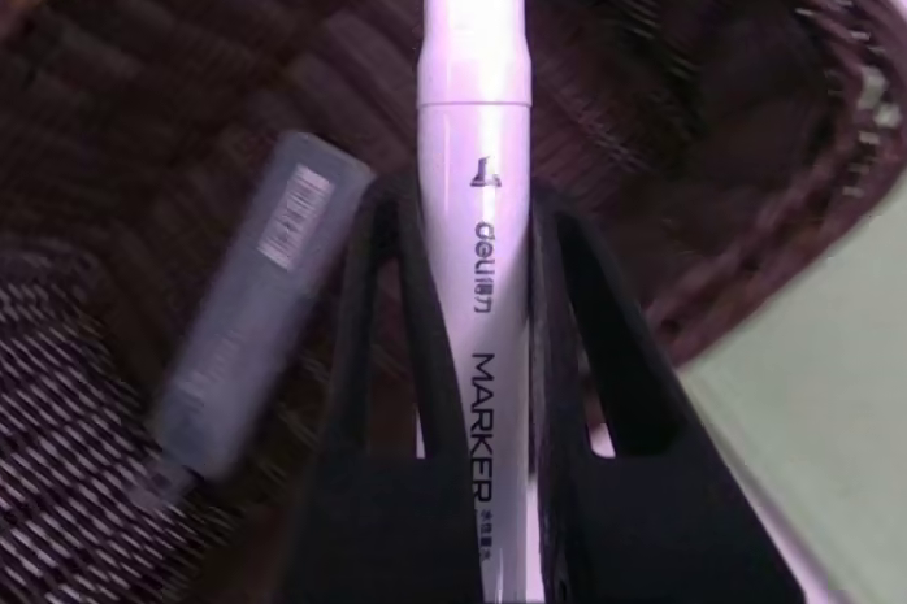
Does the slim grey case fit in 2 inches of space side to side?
Yes

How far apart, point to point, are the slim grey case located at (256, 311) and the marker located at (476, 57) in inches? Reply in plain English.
Approximately 7.6 inches.

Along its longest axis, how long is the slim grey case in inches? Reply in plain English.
Probably 5.8 inches.

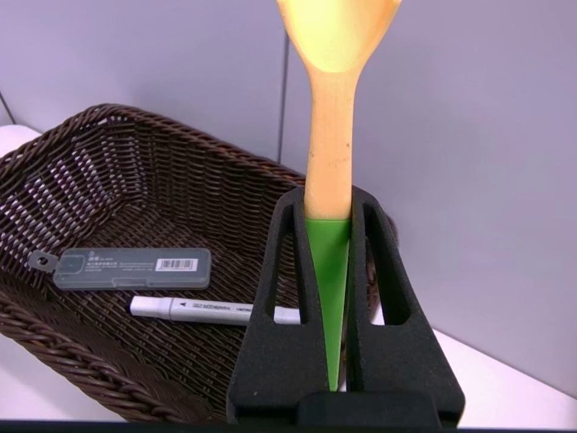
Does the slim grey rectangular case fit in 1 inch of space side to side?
No

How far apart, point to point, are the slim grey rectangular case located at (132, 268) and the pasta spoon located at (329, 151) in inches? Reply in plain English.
Approximately 10.7 inches.

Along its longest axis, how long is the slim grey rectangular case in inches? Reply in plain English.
Probably 5.6 inches.

